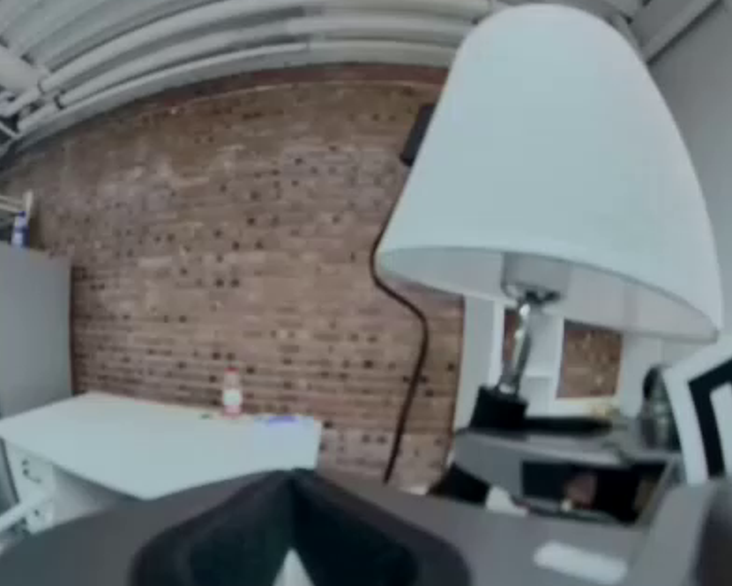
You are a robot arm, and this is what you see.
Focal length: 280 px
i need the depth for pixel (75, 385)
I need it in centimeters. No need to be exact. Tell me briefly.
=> The distance between the lens and pixel (75, 385) is 103 cm.
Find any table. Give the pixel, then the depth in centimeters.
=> (154, 437), 68 cm
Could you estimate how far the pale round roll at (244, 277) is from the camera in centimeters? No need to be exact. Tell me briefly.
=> I don't see the pale round roll anywhere in the frame.
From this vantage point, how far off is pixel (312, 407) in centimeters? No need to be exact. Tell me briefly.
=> The camera sees pixel (312, 407) at a depth of 119 cm.
